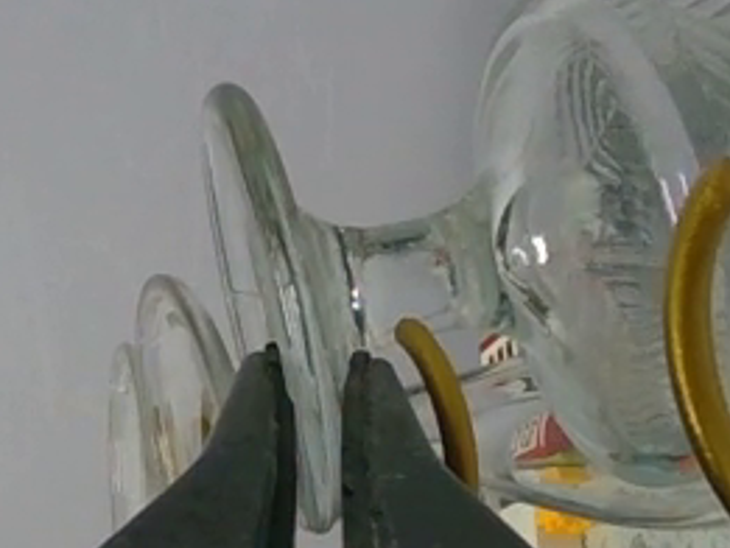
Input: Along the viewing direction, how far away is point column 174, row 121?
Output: Around 90.2 centimetres
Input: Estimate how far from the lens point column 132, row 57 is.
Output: Around 88.7 centimetres
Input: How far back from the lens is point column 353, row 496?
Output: Around 10.1 centimetres
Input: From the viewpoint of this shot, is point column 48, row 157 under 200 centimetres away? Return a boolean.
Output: True
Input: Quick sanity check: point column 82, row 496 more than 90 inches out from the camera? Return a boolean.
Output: False
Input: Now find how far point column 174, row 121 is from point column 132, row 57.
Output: Around 5.7 centimetres
